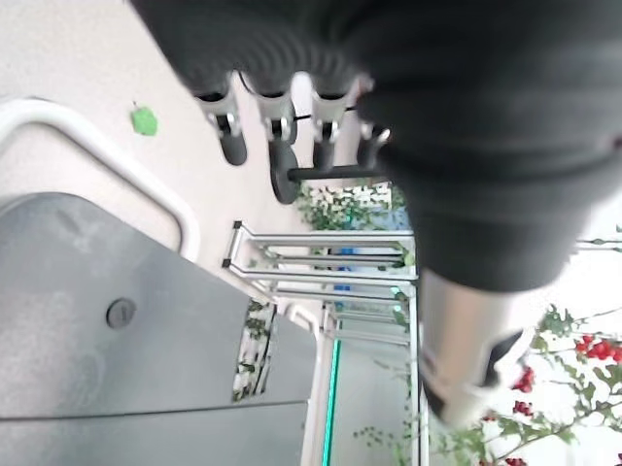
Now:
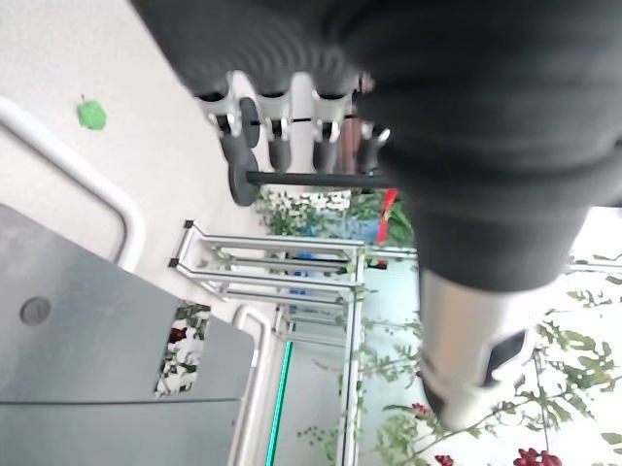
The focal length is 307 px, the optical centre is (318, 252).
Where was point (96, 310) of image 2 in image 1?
[177, 310]
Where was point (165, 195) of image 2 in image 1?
[214, 197]
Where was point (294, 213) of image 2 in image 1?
[337, 207]
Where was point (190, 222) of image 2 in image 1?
[239, 223]
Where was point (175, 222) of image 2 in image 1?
[224, 223]
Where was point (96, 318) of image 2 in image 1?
[177, 320]
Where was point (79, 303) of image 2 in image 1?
[161, 303]
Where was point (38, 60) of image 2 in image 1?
[92, 69]
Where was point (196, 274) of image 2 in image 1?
[248, 273]
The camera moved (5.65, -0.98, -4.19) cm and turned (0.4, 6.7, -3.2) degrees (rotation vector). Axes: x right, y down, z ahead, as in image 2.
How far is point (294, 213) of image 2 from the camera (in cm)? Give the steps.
Same point in image 1: (337, 207)
Lens distortion: small
Corrected for the turn = (337, 207) rotated by (-0.4, -6.7, 3.2) degrees = (303, 209)
Disparity in x = 303 − 294 = 9 px, too small to triangulate
Depth ≈ 216.3 cm
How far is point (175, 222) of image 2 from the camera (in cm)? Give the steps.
Same point in image 1: (224, 223)
Lens distortion: small
Corrected for the turn = (224, 223) rotated by (-0.4, -6.7, 3.2) degrees = (185, 217)
Disparity in x = 185 − 175 = 10 px
Pixels from centre = 185 − 318 = -133 px
Depth = (focal length × move right − pixels from centre × move ahead) / disparity = (307 × 5.65 − (-133) × (-4.19)) / 10 = (1734.55 − 557.27) / 10 = 1177.28 / 10 = 117.7 cm
